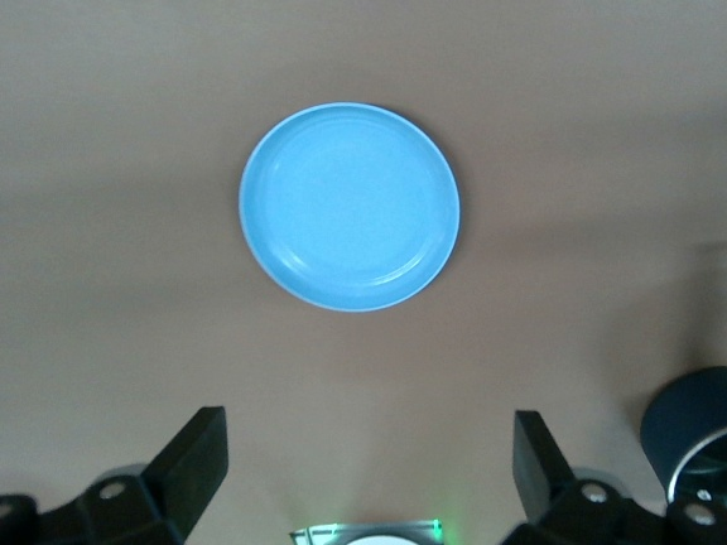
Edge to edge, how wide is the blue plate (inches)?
7.9 inches
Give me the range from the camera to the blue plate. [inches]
17.9 inches
